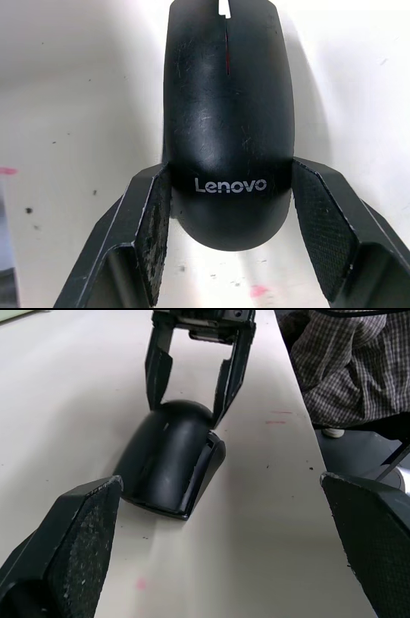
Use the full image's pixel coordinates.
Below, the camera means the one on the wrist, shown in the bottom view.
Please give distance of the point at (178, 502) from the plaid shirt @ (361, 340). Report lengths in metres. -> I'd say 0.71 metres.
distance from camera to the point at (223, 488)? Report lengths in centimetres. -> Looks like 23 centimetres.
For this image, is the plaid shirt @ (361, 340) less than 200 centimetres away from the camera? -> Yes
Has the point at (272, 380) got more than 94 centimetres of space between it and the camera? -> No
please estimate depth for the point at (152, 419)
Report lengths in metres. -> I'd say 0.23 metres.
